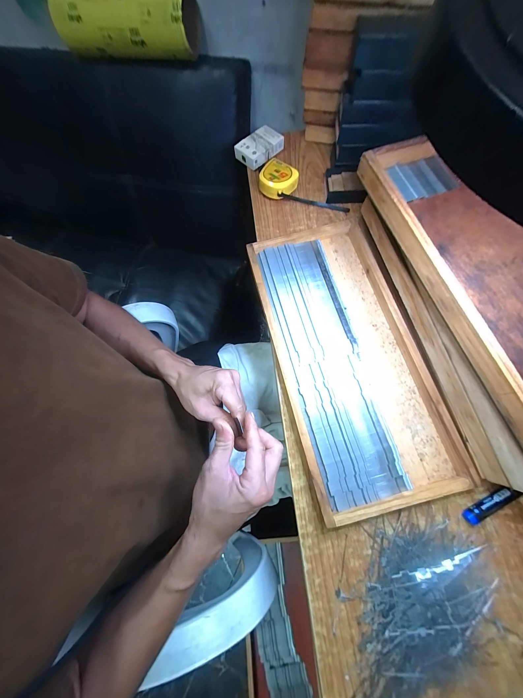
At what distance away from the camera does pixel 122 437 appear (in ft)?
0.846

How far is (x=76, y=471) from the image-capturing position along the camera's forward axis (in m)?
0.198

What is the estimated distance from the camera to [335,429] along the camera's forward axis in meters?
0.331

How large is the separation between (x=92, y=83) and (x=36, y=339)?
875mm

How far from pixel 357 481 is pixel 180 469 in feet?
0.813

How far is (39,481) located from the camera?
174mm

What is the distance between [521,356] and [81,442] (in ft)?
1.466

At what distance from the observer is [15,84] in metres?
0.656

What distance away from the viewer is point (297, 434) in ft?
1.118

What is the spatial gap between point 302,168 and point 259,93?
0.989 ft

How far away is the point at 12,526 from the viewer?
0.508 ft

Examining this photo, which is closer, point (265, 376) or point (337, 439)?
point (337, 439)

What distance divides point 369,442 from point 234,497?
197 mm

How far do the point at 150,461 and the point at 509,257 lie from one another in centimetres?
50.4

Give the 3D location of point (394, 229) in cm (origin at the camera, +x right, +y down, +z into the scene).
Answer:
(17.4, -15.6, 31.0)

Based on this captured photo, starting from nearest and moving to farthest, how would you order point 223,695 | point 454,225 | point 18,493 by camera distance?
point 18,493 < point 454,225 < point 223,695

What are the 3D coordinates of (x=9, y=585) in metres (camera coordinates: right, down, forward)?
(-0.158, 0.148, 0.148)

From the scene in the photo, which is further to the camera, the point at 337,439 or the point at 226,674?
the point at 226,674

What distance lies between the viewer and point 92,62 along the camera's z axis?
604mm

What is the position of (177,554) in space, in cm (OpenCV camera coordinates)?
(-9.0, 21.9, 25.2)

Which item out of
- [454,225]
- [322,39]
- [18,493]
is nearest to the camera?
[18,493]

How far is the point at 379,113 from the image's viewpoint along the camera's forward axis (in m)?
0.376

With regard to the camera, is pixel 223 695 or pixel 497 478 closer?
pixel 497 478
